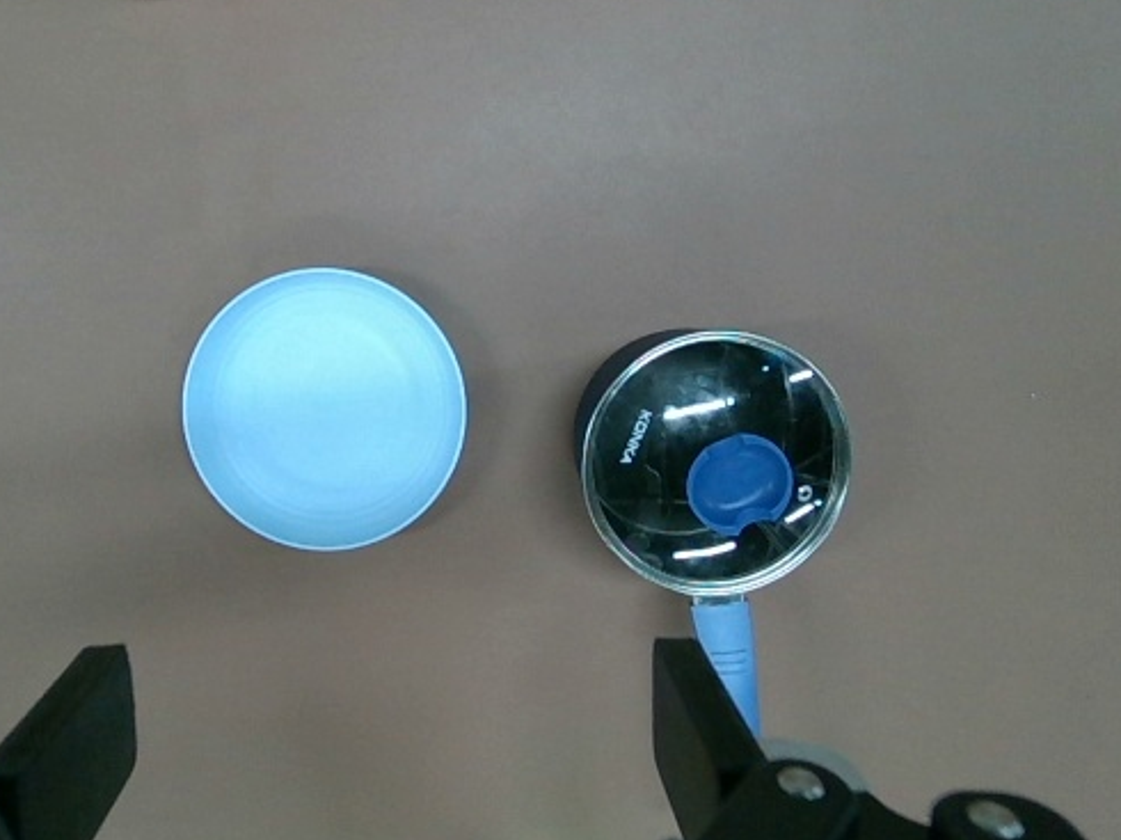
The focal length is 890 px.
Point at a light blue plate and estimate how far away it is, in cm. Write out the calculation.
Position in the image: (321, 390)
Opposite edges: (184, 408), (465, 408)
Apparent size = 465 − 184 = 281 px
Actual size ≈ 19.7 cm
Depth = focal length × actual size ÷ apparent size = 890 × 19.7 ÷ 281 = 62.4 cm
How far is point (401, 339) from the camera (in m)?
0.631
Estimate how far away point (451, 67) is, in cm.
61.2
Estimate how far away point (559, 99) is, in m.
0.614
